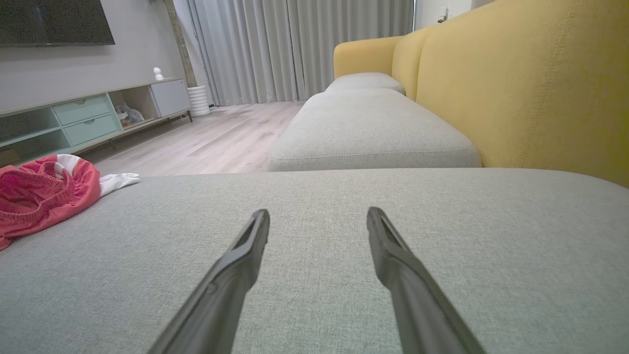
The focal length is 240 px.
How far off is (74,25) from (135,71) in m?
0.67

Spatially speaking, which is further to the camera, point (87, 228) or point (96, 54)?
point (96, 54)

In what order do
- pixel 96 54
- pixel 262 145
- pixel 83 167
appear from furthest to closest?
pixel 96 54 > pixel 262 145 > pixel 83 167

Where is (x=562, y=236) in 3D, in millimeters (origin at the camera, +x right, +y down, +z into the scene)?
(249, 40, 233)

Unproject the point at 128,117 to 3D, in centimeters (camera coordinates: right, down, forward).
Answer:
(-178.2, -76.3, 226.1)

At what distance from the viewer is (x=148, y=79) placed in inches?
104.31

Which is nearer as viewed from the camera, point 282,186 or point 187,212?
point 187,212

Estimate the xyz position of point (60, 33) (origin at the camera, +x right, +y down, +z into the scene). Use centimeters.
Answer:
(-197.4, -126.9, 173.2)

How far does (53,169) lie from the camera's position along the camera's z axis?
15.59 inches

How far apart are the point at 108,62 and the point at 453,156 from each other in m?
3.05

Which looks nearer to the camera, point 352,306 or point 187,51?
point 352,306

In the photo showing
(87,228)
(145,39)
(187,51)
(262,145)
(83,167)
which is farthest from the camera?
(187,51)

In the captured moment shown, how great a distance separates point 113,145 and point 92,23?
3.458 ft

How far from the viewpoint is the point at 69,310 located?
0.685 feet

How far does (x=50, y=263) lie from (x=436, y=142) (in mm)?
724

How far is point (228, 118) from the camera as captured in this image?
2.90 m

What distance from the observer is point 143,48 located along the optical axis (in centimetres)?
256.1

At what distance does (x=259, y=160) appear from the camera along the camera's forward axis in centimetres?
159.2

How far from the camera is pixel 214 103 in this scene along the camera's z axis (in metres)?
3.84

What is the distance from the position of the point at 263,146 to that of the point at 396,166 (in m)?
1.39

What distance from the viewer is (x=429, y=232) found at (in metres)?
0.25

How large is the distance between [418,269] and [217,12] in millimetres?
4280

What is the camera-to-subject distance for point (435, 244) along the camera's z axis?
23.5 cm
